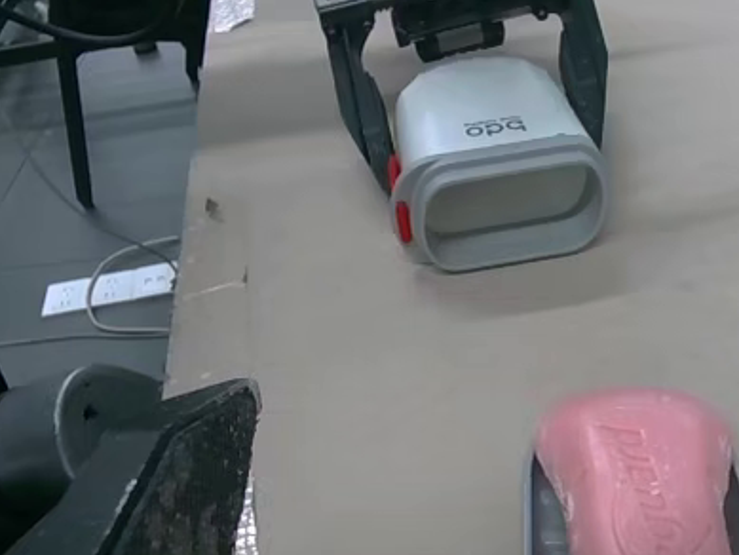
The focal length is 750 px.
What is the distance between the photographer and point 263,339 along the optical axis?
0.249 meters

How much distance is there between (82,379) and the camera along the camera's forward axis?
38.8cm

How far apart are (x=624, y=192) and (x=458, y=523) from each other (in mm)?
150

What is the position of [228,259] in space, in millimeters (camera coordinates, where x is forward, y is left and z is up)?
(283, 51, 6)

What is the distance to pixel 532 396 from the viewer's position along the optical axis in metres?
0.212

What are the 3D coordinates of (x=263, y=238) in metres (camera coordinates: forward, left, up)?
(0.288, 0.039, 0.014)

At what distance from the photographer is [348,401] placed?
0.728 ft

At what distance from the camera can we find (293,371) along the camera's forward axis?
23.5 centimetres

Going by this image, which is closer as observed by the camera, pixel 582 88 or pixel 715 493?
pixel 715 493

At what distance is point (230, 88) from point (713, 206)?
0.234 metres

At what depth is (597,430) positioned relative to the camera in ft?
0.576

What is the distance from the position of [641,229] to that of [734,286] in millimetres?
40

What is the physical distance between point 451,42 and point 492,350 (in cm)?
13.7

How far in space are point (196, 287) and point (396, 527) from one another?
0.411 ft

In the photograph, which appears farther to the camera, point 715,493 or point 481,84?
point 481,84

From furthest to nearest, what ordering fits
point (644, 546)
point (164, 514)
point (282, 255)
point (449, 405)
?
point (282, 255) > point (449, 405) > point (644, 546) > point (164, 514)

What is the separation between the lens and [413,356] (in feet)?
0.759

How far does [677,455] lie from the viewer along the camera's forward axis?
0.165 meters

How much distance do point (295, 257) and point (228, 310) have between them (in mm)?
32

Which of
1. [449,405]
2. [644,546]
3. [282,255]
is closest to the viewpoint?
[644,546]

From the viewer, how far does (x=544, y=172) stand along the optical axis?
0.786ft

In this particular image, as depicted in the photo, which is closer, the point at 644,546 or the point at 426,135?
the point at 644,546

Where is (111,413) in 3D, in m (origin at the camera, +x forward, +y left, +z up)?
(0.393, 0.131, -0.070)
